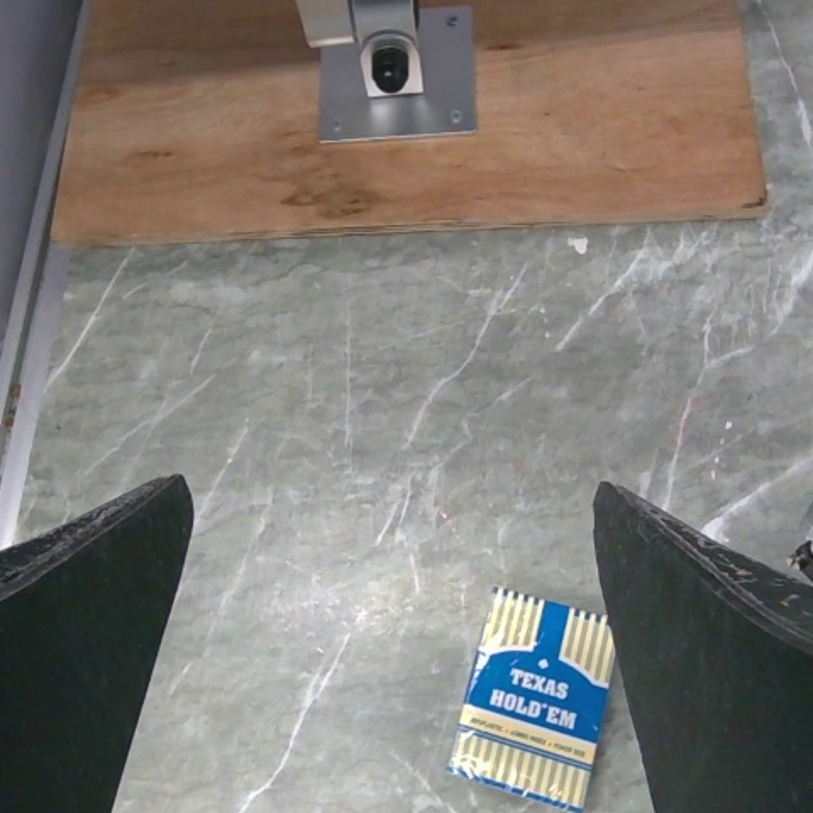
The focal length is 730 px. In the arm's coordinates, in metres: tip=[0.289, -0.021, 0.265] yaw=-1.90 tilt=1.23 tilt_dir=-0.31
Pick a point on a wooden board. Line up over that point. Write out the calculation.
Wooden board: pixel (617, 139)
Spot straight below the gripper: (439, 604)
Gap right in the picture ≈ 0.110 m
Gap up in the picture ≈ 0.272 m
Picture right, in the arm's axes = (cos(yaw), sin(yaw)) = (cos(-1.90), sin(-1.90)) = (-0.323, -0.946)
Picture up, in the arm's axes = (-sin(yaw), cos(yaw)) = (0.946, -0.323)
Move = gap right × picture right + gap up × picture up = 0.110 × (-0.323, -0.946) + 0.272 × (0.946, -0.323) = (0.222, -0.192) m
Goal = tip + move = (0.289, -0.021) + (0.222, -0.192) = (0.511, -0.213) m
Length of the move = √(0.222² + (-0.192)²) = 0.294 m
Lined up already (within 0.02 m)? 0.294 ≥ 0.02, so no
